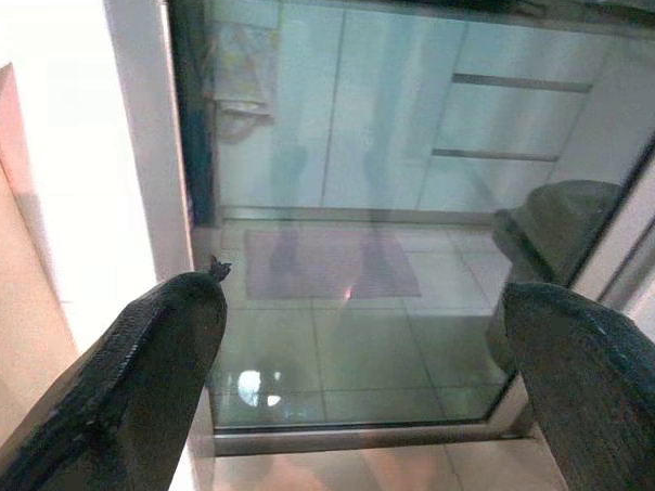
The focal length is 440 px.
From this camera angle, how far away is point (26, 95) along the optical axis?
10.61 inches

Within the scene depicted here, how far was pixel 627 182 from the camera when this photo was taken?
612 millimetres

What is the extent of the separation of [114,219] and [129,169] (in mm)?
49

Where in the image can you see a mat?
(325,265)

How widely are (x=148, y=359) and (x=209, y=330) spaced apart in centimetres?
2.6

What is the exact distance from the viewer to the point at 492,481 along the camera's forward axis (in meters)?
0.832

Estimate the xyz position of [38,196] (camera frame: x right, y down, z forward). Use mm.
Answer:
(-209, -35, 317)

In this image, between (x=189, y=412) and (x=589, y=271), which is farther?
(x=589, y=271)

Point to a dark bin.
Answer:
(549, 221)

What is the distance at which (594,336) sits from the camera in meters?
0.070

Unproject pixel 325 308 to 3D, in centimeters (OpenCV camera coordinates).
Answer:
(-0.4, 12.1, 85.3)

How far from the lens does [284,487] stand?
2.598ft

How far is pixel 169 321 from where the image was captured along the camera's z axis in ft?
0.244

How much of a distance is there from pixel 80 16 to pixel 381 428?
89.0cm

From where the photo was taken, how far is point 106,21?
254 millimetres

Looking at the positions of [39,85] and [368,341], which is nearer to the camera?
[39,85]

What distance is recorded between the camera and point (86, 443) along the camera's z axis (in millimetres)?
56

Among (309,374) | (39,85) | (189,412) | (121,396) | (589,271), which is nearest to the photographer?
(121,396)

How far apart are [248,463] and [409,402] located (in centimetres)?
35.1
